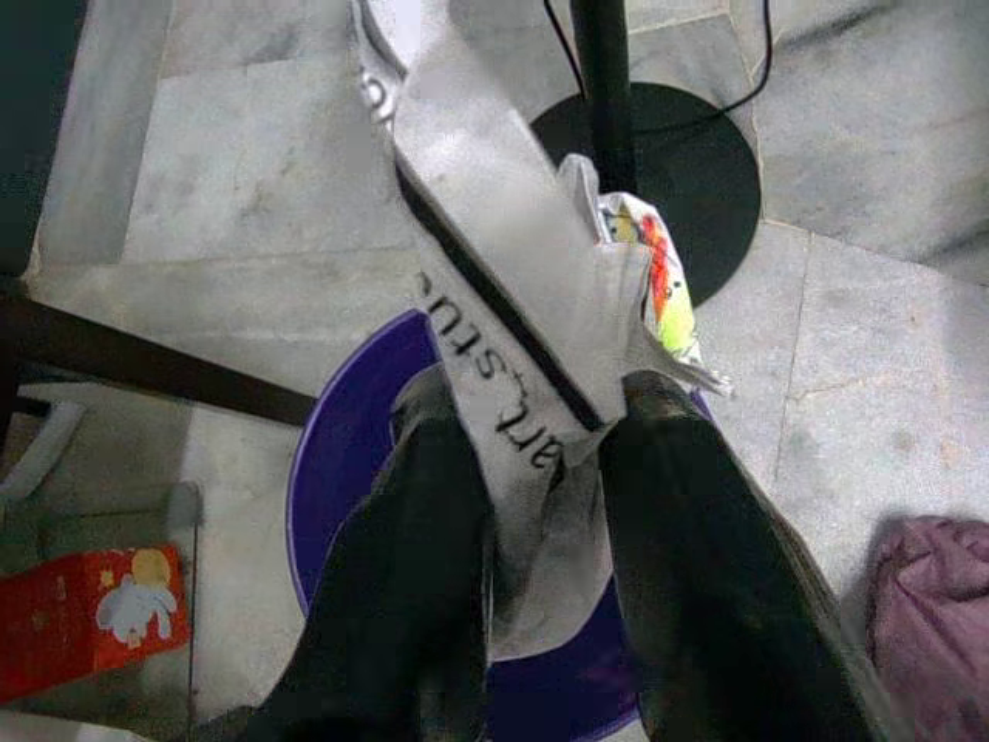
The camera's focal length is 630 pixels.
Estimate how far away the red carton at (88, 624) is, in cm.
58.9
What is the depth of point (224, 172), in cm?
83.8
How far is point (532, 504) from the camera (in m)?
0.069
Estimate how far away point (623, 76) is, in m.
0.480
